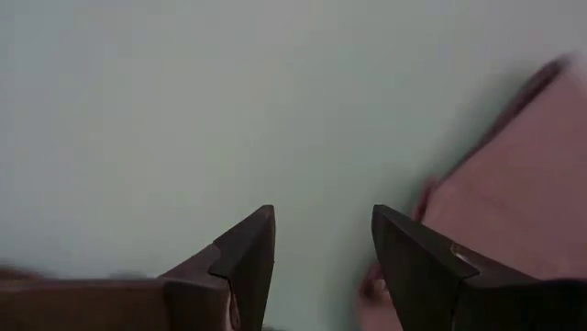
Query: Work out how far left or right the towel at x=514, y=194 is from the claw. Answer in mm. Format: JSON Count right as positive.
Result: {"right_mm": 190}
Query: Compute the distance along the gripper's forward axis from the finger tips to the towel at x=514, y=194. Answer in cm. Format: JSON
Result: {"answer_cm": 15.1}
